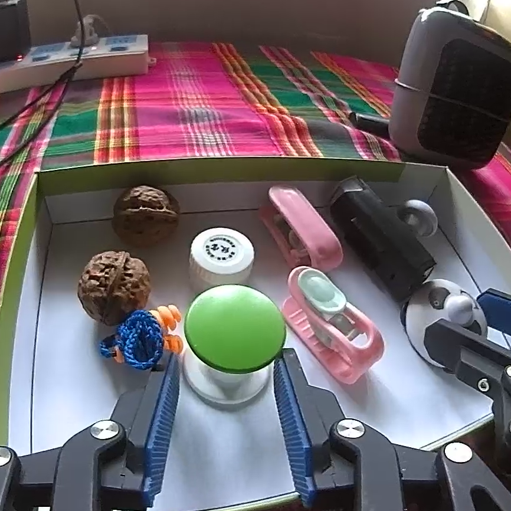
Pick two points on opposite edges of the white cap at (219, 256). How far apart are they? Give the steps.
Physical span ≈ 2.8 cm
Endpoints: (189, 262), (254, 251)
Span in the image = sqrt((254 - 189)^2 + (262 - 251)^2) = 66 px
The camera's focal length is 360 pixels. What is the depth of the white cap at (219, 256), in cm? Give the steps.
Depth = focal length * physical span / span in the image = 360 * 2.8 / 66 = 15.3 cm
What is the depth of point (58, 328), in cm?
14.1
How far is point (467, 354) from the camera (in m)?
0.116
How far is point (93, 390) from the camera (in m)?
0.127
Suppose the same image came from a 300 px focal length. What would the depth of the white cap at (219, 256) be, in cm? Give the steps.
Depth = focal length * physical span / span in the image = 300 * 2.8 / 66 = 12.7 cm
